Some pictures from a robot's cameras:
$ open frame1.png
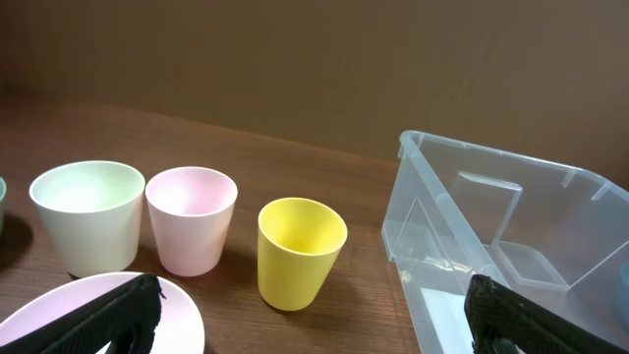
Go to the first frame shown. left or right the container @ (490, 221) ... right
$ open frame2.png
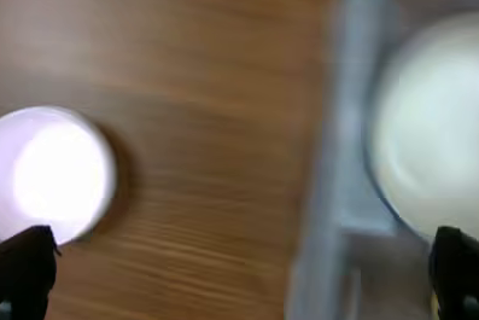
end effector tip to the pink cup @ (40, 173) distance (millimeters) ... 341
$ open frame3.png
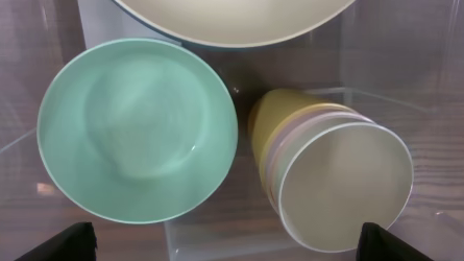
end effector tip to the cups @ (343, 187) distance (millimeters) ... 115
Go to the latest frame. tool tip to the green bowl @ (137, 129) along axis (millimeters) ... 173
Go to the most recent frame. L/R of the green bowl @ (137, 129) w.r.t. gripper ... left
